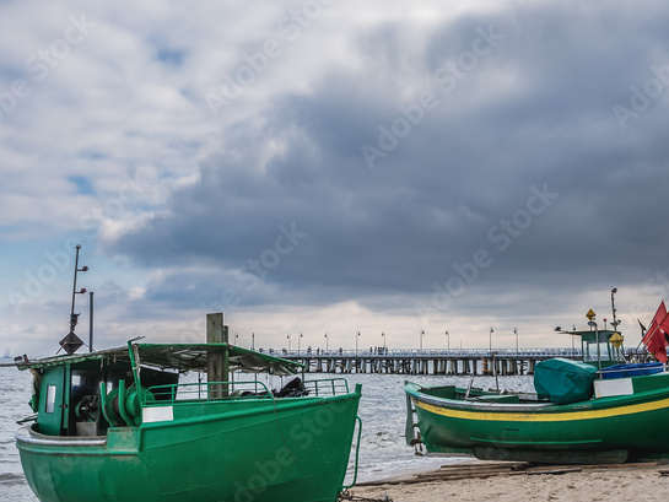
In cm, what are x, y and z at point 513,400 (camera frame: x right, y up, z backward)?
(459, -386, -1788)

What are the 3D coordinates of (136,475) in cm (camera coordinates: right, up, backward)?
(-244, -279, -866)

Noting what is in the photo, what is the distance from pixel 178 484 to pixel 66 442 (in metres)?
2.02

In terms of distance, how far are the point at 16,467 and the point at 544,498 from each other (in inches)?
640

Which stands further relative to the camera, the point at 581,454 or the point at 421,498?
the point at 581,454

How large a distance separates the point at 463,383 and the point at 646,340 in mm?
52679

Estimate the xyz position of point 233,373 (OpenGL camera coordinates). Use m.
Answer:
(-1.51, -1.87, -10.61)

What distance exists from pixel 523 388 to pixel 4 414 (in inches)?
1895

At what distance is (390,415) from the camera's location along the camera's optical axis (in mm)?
39028

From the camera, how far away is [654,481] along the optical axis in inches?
471

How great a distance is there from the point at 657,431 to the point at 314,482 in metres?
9.00

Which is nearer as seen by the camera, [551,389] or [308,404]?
[308,404]

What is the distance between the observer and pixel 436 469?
1721 centimetres

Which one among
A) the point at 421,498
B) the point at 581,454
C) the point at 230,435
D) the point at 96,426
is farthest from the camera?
the point at 581,454

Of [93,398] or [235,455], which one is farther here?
[93,398]

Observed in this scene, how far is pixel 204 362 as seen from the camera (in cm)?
1058

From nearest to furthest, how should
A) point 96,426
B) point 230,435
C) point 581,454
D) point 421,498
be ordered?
point 230,435, point 96,426, point 421,498, point 581,454

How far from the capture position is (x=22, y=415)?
40.9 metres

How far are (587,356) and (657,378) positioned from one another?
7.49 meters

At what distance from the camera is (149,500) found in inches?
343

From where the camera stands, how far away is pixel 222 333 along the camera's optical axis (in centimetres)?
1018

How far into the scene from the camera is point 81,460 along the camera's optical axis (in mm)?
9288

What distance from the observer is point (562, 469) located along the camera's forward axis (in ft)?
48.1
